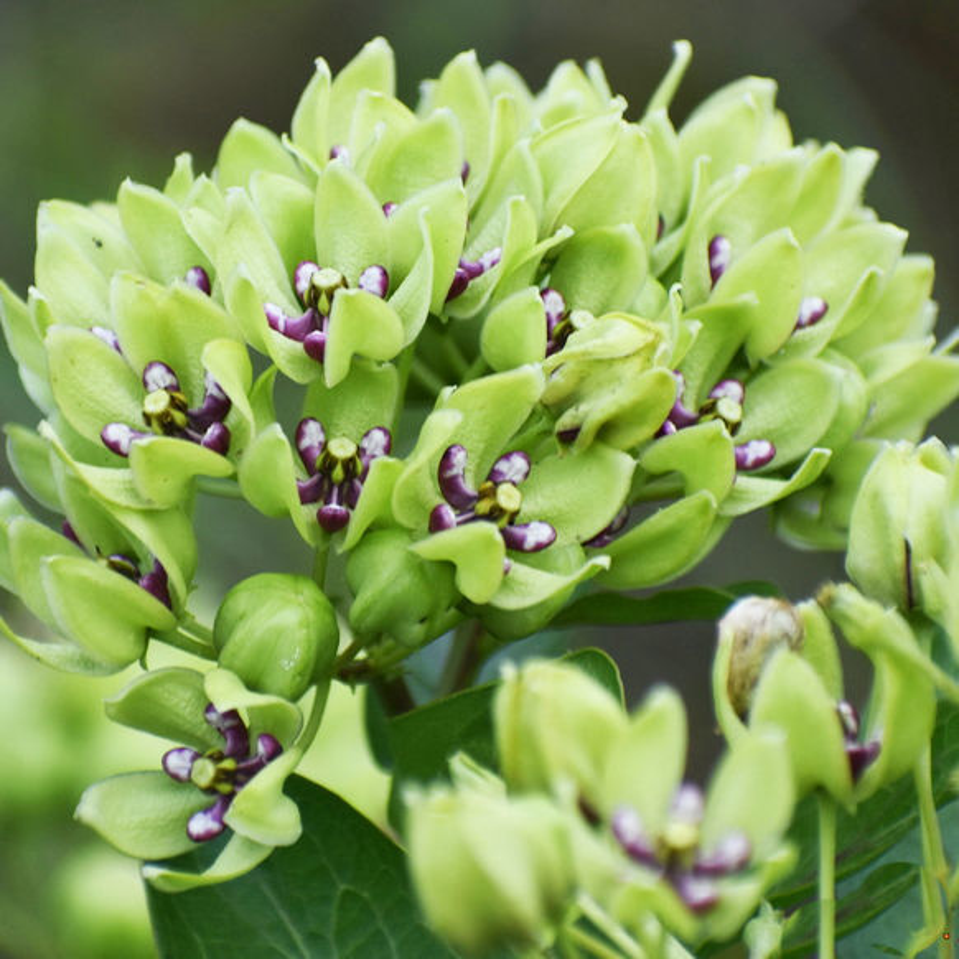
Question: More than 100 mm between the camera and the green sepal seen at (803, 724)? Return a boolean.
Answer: True

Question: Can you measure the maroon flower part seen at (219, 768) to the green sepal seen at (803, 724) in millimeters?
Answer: 49 mm

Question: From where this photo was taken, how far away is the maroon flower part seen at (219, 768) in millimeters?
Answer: 192 mm

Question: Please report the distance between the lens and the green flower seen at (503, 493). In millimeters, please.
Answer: 193 mm

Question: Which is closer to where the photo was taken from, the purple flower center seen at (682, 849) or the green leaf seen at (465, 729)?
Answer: The purple flower center

